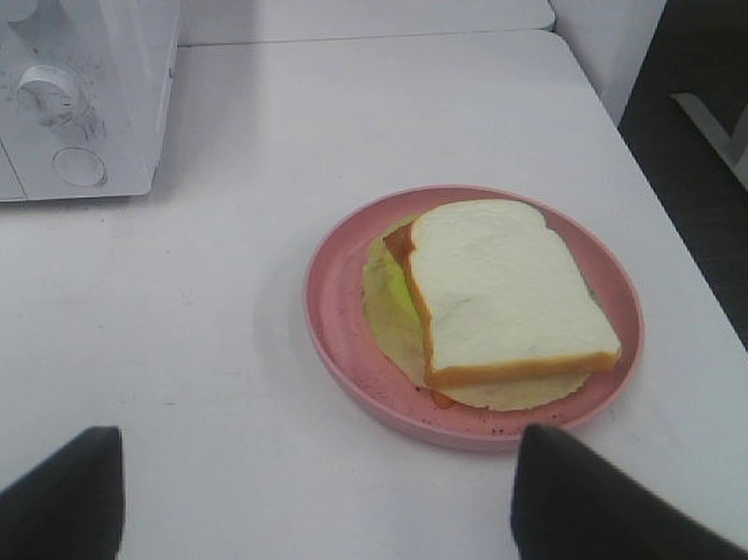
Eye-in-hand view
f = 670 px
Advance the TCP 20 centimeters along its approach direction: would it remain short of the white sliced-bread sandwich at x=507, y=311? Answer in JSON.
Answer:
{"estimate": true}
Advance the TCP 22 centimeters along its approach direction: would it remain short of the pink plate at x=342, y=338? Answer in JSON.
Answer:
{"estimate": true}
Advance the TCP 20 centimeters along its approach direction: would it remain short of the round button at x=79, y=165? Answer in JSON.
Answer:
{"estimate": true}
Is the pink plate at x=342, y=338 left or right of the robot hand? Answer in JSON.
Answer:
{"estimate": "right"}
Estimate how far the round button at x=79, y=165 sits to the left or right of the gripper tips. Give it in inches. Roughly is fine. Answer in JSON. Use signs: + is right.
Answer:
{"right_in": -7}
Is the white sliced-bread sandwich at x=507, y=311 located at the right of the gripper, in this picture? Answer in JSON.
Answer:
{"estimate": true}
